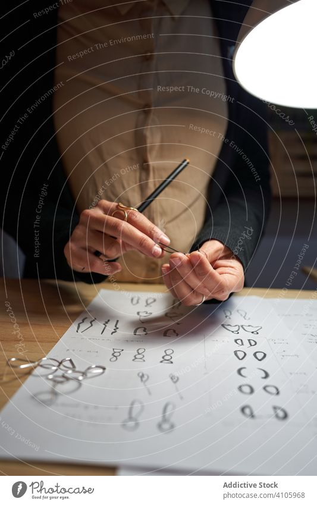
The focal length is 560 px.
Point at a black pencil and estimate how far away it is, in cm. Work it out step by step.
Position in the image: (155, 195)
Edges: (84, 269), (186, 158)
Size in the image = √((186 - 84)² + (269 - 158)²) = 151 px
True size ≈ 15.5 cm
Distance = focal length · true size / size in the image = 560 · 15.5 / 151 = 57.5 cm
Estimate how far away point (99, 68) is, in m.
0.638
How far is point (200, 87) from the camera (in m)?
0.653
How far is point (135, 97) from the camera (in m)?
0.625
